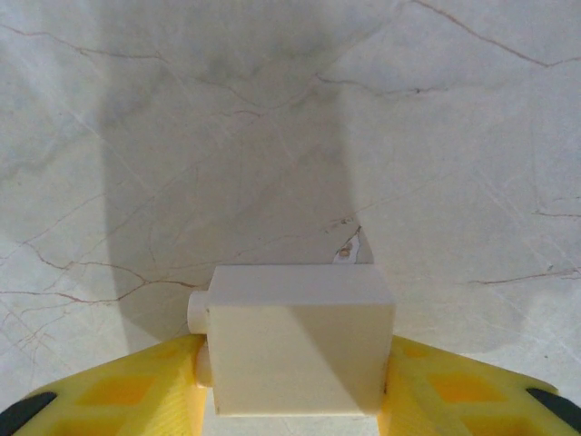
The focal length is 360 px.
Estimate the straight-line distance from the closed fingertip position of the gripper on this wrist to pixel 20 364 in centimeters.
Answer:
7.1

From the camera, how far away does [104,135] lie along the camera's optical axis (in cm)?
7.3

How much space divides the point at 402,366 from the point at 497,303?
0.036 m

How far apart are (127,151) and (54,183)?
18 mm

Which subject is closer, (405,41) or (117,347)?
(405,41)

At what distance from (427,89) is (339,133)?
0.76 inches

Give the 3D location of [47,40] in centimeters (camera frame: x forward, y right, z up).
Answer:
(6.6, -4.4, 3.3)

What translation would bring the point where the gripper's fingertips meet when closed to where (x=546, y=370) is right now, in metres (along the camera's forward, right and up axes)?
(0.006, 0.072, -0.007)

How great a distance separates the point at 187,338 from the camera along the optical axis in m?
0.085

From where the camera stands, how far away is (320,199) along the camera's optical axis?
0.079 meters

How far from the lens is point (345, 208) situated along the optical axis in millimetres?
79

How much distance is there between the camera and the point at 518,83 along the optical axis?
7.0 cm

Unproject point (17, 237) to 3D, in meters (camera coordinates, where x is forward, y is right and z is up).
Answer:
(0.080, -0.061, -0.004)

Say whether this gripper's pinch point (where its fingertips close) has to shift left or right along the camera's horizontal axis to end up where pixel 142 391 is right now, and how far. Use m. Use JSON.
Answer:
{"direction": "left", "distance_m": 0.029}

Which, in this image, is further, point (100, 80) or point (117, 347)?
point (117, 347)

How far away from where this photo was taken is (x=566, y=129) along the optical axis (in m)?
0.074

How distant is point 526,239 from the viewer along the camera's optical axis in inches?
3.29

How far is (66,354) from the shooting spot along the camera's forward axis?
0.306ft

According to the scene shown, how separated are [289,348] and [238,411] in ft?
0.071

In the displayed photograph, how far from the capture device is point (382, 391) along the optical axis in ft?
0.260

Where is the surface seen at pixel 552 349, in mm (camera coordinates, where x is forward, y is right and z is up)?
(96, 73, -35)

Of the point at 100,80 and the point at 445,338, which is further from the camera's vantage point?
the point at 445,338

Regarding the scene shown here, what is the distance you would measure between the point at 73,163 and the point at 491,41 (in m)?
0.087

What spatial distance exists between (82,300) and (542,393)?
0.323 ft
